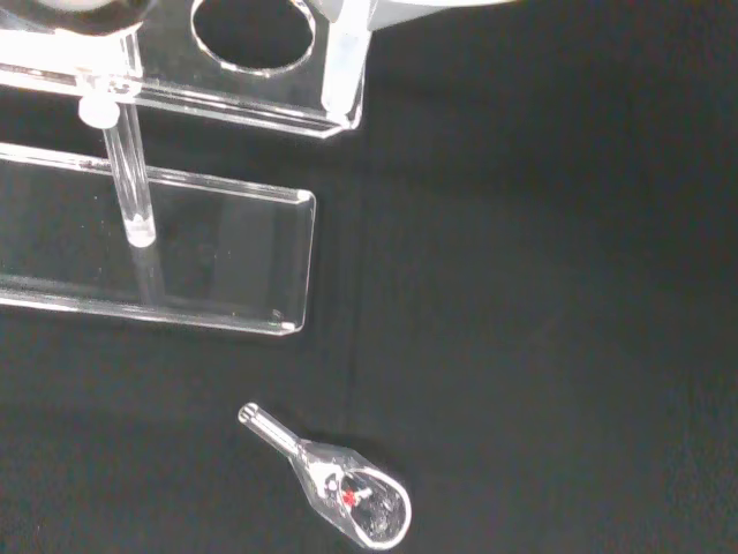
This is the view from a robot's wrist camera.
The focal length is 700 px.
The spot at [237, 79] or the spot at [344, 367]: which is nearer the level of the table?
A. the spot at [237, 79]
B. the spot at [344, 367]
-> B. the spot at [344, 367]
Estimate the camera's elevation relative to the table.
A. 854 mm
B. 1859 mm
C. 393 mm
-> C. 393 mm
